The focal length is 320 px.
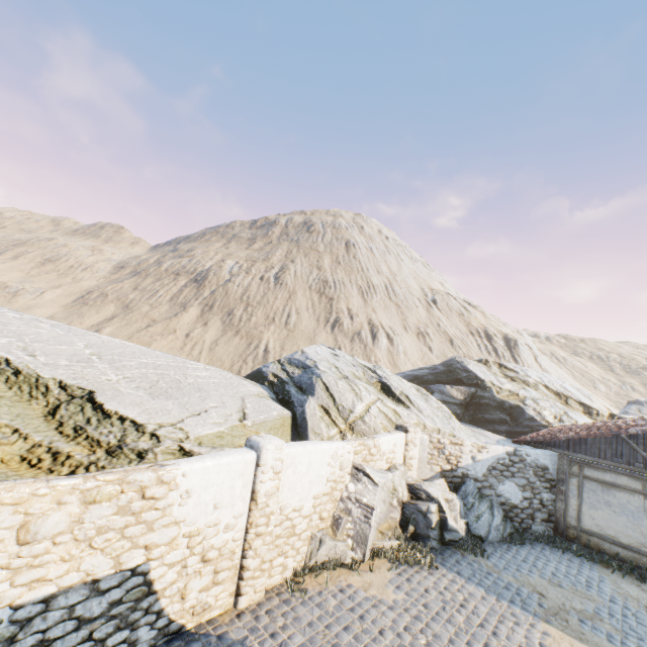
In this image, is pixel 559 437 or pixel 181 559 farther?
pixel 559 437

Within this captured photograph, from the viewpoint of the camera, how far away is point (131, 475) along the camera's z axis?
5.19 m

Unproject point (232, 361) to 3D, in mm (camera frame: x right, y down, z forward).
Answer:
(-11074, 4589, 39156)

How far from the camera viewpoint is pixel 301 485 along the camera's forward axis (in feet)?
25.8

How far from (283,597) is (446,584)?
4205 millimetres

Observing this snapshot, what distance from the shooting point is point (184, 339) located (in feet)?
139

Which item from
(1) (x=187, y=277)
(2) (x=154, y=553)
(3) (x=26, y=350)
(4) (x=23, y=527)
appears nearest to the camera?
(4) (x=23, y=527)

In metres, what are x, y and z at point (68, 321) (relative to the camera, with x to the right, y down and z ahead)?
(-34.64, -0.21, 43.91)

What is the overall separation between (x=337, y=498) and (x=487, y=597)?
4215mm

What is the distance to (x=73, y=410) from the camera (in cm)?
788

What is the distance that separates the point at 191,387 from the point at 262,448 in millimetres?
4815

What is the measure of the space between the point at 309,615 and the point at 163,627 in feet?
9.12

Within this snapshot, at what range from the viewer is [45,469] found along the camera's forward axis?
6879 millimetres

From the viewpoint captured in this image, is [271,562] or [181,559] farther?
[271,562]

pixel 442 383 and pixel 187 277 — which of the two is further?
pixel 187 277

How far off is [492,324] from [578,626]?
5938cm

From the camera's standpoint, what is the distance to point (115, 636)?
198 inches

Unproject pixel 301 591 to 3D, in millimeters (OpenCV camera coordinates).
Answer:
(-482, 5954, 7176)

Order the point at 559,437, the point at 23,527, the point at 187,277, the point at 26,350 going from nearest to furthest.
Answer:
the point at 23,527
the point at 26,350
the point at 559,437
the point at 187,277

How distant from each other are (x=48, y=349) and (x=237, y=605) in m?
8.12

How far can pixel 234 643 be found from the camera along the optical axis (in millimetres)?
5727

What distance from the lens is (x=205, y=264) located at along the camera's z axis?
2451 inches

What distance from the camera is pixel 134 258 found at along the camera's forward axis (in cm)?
7356
